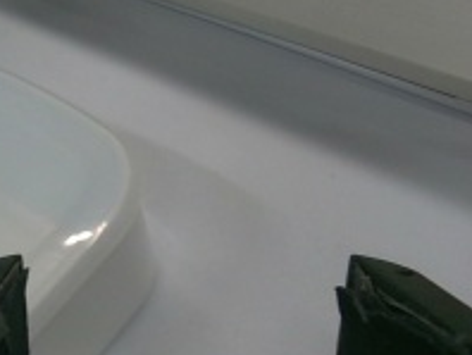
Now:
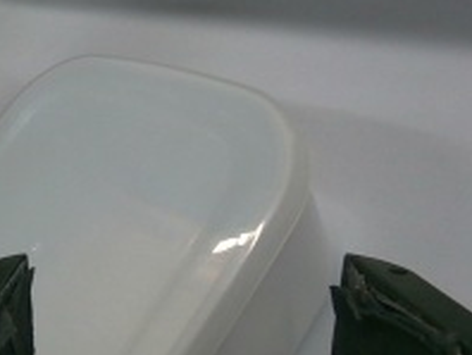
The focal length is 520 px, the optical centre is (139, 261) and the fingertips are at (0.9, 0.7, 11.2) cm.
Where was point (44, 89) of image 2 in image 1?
out of view
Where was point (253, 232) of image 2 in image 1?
[94, 231]
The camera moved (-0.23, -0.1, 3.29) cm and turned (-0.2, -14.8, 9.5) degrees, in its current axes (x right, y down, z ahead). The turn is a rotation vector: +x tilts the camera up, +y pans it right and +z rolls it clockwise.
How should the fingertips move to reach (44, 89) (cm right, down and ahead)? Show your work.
Match in image 1: out of view, so can't triangulate
Depth ≈ 17.2 cm
Right of the camera = (x - centre x) · depth / focal length = (44 - 139) · 17.2 / 520 = -3.1 cm
Down from the camera = (y - centre y) · depth / focal length = (89 - 261) · 17.2 / 520 = -5.7 cm
Offset = (right, down, depth) - fingertips = (-3.1, -5.7, 17.2) - (0.9, 0.7, 11.2) = (-4.0, -6.4, 6.0) cm
Between the fingers? no
